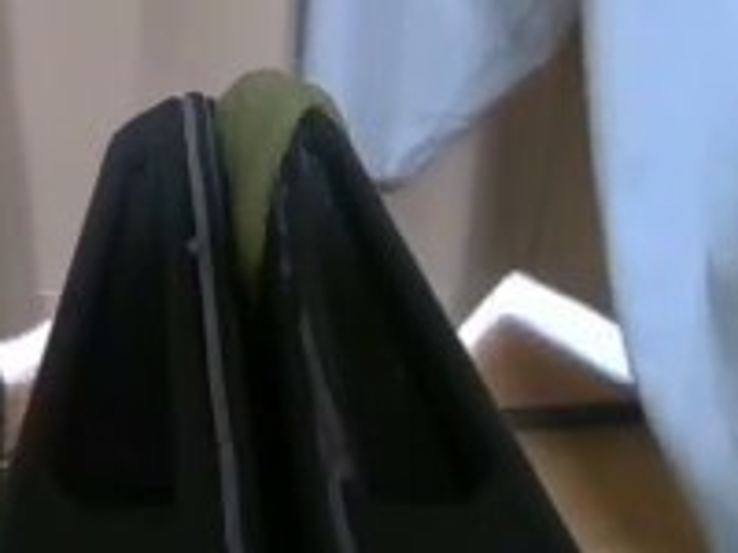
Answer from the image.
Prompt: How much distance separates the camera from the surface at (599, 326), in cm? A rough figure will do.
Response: approximately 108 centimeters

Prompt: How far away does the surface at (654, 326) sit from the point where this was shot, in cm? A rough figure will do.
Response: approximately 67 centimeters

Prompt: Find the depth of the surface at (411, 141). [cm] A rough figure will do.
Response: approximately 86 centimeters

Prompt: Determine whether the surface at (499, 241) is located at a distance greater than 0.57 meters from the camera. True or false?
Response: true

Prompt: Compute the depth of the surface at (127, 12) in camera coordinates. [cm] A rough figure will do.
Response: approximately 81 centimeters

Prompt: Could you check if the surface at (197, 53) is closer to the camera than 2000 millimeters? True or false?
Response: true

